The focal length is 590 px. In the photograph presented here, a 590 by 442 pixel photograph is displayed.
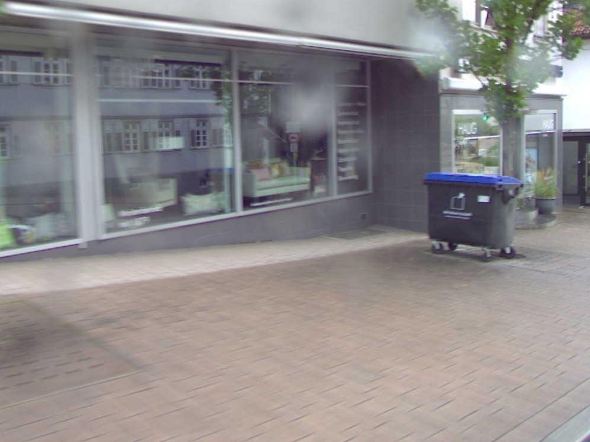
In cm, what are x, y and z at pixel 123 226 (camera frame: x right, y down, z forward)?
(-246, 10, 826)

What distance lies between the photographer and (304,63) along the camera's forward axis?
11942 millimetres

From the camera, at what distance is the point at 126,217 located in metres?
8.77

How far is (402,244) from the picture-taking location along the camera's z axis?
10829 millimetres

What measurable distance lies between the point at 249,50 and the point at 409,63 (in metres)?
3.87

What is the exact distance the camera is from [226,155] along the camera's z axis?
9.72 metres

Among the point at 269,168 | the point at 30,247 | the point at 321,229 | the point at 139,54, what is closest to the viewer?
the point at 30,247

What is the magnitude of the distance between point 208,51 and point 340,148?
3673 millimetres

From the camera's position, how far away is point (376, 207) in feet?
43.4

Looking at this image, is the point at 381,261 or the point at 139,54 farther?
the point at 381,261

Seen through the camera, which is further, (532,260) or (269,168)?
(269,168)

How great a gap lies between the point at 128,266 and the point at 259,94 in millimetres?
5576

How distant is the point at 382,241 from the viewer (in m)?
11.1

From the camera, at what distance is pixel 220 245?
942 cm

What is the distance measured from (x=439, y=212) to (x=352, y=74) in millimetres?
4207

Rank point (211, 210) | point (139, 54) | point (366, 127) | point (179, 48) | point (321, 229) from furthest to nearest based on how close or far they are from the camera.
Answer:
point (366, 127)
point (321, 229)
point (211, 210)
point (179, 48)
point (139, 54)

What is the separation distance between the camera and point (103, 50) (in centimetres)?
772

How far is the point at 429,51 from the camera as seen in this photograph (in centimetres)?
1100

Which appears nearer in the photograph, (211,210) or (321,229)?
(211,210)

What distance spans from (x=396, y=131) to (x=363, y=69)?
1.47m

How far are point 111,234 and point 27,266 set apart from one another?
149 cm

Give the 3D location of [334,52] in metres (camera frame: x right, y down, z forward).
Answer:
(0.76, -3.18, 11.63)

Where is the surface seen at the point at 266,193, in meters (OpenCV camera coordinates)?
(-0.52, -0.49, 10.65)
